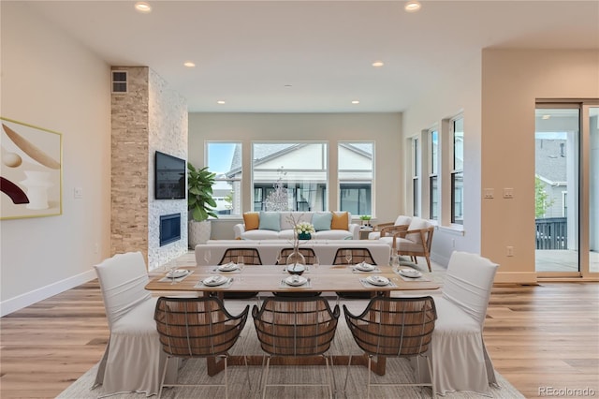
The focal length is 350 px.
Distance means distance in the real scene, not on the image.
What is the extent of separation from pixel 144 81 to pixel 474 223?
5.58 metres

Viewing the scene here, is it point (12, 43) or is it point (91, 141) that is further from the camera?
point (91, 141)

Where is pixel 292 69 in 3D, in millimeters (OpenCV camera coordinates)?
(-114, -2113, 5629)

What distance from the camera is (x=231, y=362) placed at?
8.35 feet

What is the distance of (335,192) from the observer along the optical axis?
889 centimetres

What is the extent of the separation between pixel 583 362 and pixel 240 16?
4565 millimetres

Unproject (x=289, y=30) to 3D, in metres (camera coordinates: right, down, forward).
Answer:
(-0.12, -2.07, 4.23)

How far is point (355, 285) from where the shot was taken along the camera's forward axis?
2352 mm

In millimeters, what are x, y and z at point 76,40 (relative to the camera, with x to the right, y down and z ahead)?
(-2997, -2130, 4637)

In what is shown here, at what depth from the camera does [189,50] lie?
4867 mm

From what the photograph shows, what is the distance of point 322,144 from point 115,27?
5523mm

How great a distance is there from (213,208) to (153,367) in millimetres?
6918

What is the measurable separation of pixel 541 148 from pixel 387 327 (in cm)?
456

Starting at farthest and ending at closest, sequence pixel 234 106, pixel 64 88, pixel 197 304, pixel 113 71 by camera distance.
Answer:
pixel 234 106
pixel 113 71
pixel 64 88
pixel 197 304

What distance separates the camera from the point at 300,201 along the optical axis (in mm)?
8984

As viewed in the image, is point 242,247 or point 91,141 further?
point 91,141

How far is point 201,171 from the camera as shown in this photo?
8172mm

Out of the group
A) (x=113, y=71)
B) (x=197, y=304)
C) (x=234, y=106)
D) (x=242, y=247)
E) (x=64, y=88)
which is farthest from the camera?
(x=234, y=106)

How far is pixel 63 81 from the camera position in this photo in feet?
14.5

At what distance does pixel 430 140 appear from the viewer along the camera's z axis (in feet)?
24.1

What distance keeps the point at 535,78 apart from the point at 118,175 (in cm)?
644

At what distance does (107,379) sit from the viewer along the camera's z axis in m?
2.21

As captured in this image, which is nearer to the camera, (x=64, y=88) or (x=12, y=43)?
(x=12, y=43)
